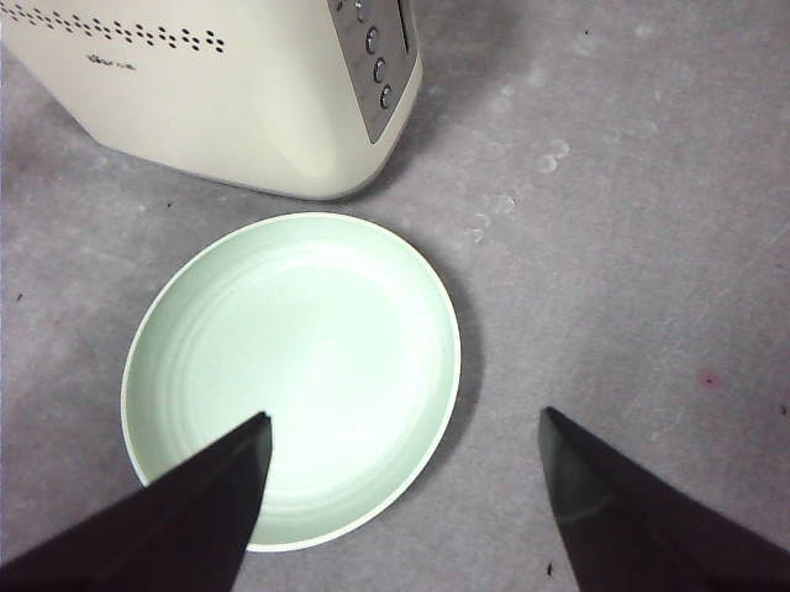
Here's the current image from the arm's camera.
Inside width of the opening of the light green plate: 0.187 m
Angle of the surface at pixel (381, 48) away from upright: 4 degrees
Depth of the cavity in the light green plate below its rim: 0.024 m
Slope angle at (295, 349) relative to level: 2 degrees
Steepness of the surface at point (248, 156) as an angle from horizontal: 89 degrees
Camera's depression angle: 63 degrees
